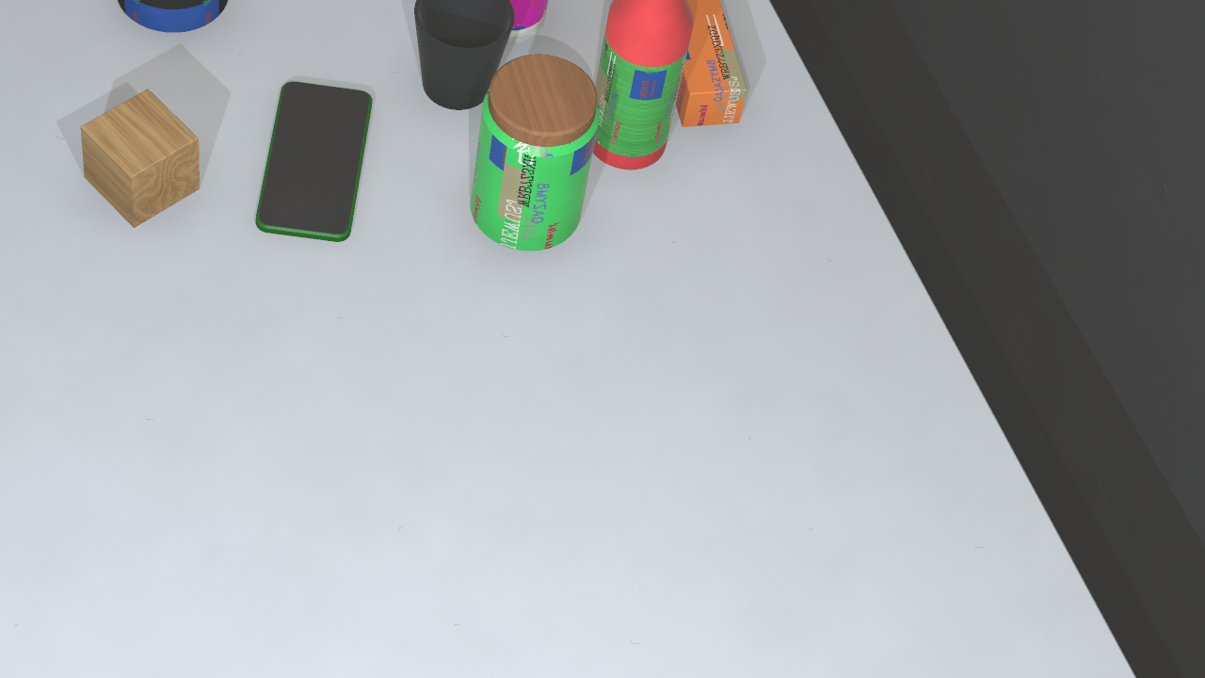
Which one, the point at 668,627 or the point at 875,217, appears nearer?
the point at 668,627

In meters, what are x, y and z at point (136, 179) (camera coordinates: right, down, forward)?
(-0.323, -0.111, 1.671)

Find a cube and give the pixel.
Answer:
(140, 157)

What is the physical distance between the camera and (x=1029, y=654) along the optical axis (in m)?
1.600

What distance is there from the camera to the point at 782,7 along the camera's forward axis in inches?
93.97

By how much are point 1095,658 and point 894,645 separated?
13.6cm

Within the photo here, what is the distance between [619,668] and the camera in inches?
61.28

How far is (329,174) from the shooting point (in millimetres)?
1752

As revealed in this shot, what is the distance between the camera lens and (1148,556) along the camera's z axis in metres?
1.947

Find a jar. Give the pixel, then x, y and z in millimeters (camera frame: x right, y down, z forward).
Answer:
(534, 152), at (-47, -128, 1651)

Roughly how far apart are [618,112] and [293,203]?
0.245 meters

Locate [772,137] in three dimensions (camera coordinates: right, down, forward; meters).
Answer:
(0.130, -0.153, 1.837)

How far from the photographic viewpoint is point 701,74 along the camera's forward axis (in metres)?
1.813

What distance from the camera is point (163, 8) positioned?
1.794m

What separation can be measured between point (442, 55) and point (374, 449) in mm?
310

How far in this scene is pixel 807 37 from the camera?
234.8 centimetres

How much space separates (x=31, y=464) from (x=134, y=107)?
27.4 centimetres

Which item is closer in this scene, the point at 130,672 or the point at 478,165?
the point at 130,672
